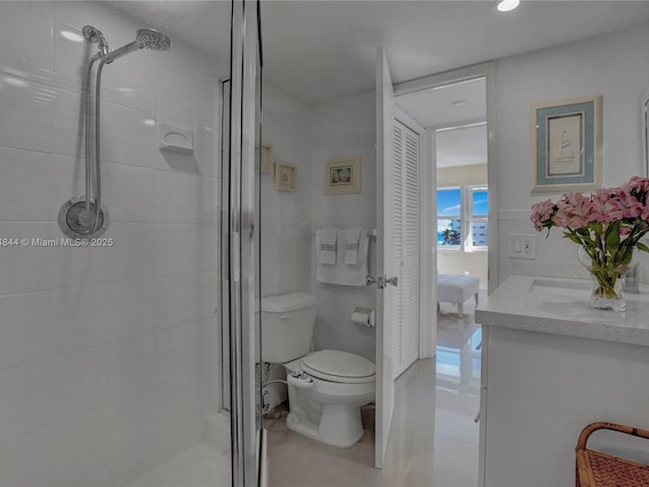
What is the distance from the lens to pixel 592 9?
5.13 feet

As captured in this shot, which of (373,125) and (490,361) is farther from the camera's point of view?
(373,125)

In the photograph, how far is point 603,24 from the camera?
65.8 inches

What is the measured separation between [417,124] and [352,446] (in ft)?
8.58

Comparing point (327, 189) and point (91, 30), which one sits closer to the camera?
point (91, 30)

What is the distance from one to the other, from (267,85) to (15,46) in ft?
4.21

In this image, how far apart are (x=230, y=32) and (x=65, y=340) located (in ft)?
3.76

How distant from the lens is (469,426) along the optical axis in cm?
208

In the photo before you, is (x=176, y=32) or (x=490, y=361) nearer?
(x=490, y=361)

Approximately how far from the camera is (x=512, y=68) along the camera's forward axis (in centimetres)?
198

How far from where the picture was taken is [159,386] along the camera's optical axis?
139cm

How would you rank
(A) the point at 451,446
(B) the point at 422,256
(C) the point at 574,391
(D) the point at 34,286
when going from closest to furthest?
(C) the point at 574,391
(D) the point at 34,286
(A) the point at 451,446
(B) the point at 422,256

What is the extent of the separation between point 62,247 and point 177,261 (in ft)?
1.19

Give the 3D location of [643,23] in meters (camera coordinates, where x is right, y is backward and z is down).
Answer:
(1.57, -1.66, -1.08)

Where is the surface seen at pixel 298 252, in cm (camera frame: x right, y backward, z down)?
(-17, -235, 6)

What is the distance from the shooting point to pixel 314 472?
1718mm

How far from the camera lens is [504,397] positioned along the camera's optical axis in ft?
3.12

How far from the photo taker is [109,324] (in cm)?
129

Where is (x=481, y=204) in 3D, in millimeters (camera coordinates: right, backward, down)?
(2878, -6212, -721)

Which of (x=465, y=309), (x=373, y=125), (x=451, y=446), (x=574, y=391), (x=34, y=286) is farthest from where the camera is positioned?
(x=465, y=309)

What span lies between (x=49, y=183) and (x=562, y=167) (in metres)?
2.32

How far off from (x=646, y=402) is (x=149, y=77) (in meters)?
1.77

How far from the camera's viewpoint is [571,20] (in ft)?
5.37
